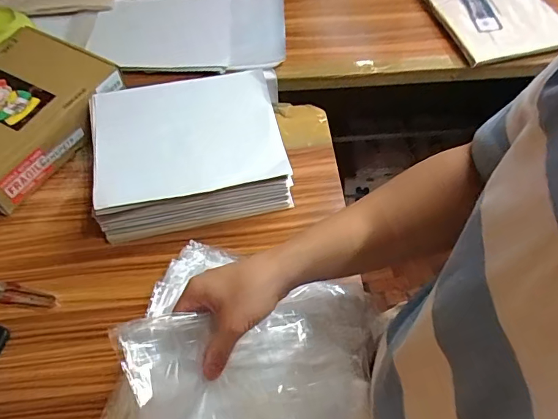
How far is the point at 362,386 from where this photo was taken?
1.530 feet

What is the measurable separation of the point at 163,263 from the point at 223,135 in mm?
202

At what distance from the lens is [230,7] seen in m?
0.901

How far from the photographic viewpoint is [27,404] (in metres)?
0.498

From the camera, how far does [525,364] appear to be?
0.242 meters

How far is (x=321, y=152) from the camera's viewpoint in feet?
2.267

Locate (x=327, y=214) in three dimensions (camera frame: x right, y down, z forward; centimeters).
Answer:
(6.8, 0.6, 63.0)

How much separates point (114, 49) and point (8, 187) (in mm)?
433

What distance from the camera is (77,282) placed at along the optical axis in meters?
0.574

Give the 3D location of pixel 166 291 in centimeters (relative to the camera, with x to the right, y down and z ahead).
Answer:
(-13.5, 9.8, 53.1)

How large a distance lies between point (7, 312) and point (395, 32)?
78.9 cm

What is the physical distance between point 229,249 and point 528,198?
1.299ft

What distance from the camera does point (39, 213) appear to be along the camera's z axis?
62.7 centimetres

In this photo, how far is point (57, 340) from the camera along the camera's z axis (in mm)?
534

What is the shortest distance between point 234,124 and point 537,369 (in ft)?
1.665

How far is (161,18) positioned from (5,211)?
488mm

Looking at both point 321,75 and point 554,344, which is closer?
point 554,344

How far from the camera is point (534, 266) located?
24.8cm

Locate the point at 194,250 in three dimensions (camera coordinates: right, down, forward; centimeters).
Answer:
(-10.8, 5.3, 57.3)

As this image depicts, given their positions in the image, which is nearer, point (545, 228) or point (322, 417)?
point (545, 228)

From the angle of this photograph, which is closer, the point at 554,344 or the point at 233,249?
the point at 554,344

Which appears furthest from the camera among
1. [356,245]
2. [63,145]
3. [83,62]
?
[83,62]

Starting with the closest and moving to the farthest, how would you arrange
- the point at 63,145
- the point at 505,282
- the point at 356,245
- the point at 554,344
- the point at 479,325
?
the point at 554,344 < the point at 505,282 < the point at 479,325 < the point at 356,245 < the point at 63,145
